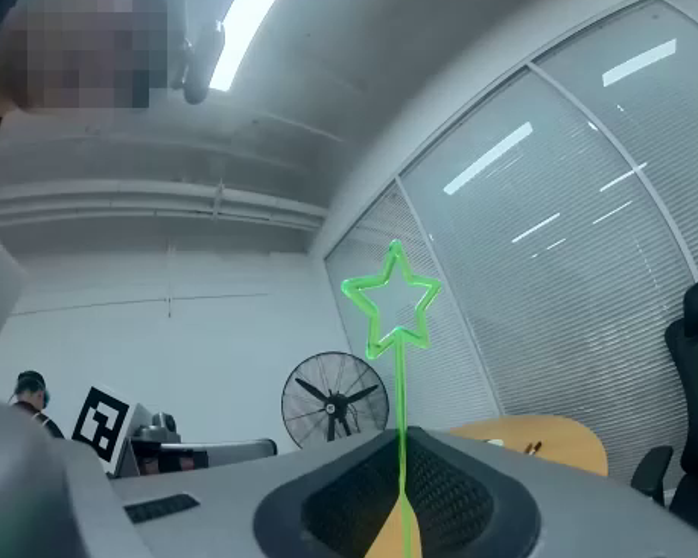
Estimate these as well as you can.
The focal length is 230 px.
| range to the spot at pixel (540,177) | 0.83 m |
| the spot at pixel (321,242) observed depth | 2.35 m |
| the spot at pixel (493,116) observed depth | 1.02 m |
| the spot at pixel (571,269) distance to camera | 0.71 m |
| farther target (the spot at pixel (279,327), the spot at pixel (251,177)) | the spot at pixel (251,177) |
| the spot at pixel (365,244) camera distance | 1.84 m |
